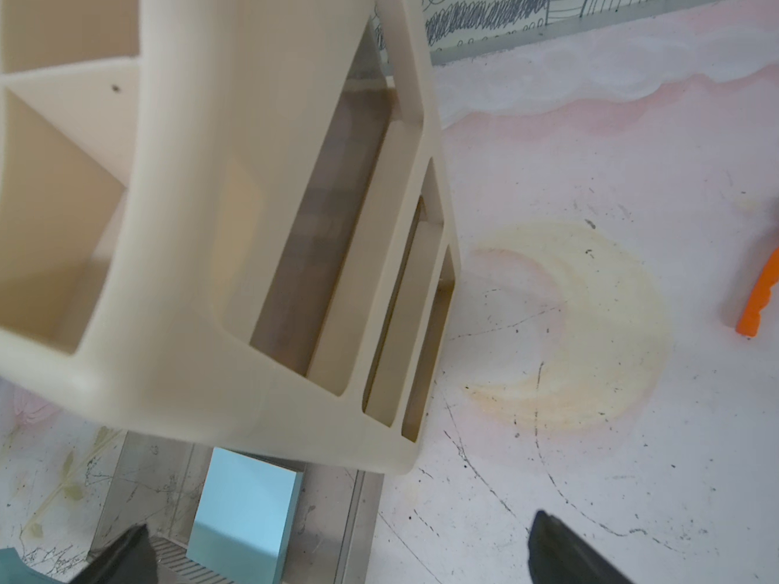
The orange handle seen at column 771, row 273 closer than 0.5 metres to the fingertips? yes
